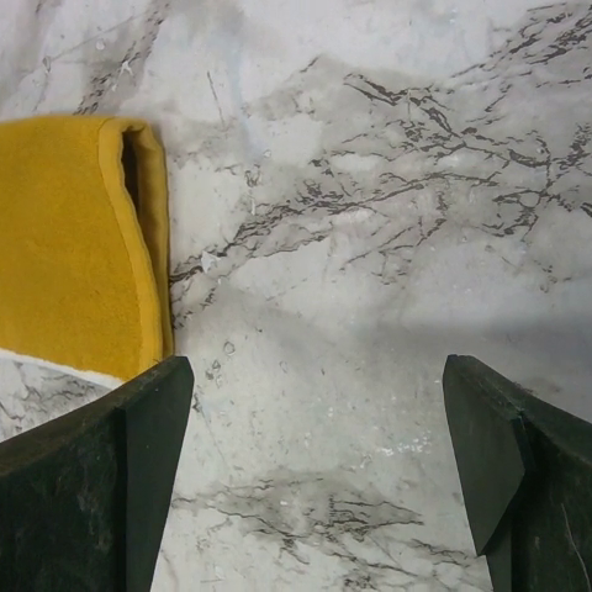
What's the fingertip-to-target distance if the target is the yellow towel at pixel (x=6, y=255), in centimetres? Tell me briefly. The fingertips are 21.0cm from the yellow towel.
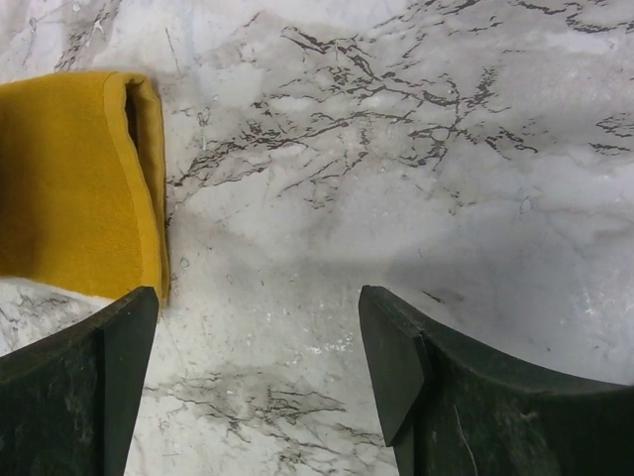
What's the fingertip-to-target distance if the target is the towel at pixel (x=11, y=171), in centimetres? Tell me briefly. The fingertips are 18.7cm from the towel.
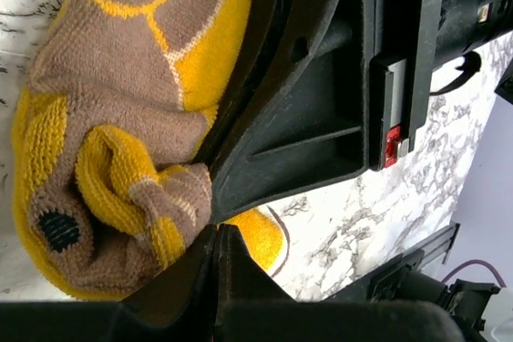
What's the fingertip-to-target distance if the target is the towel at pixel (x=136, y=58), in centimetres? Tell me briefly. The fingertips are 6.9cm from the towel.
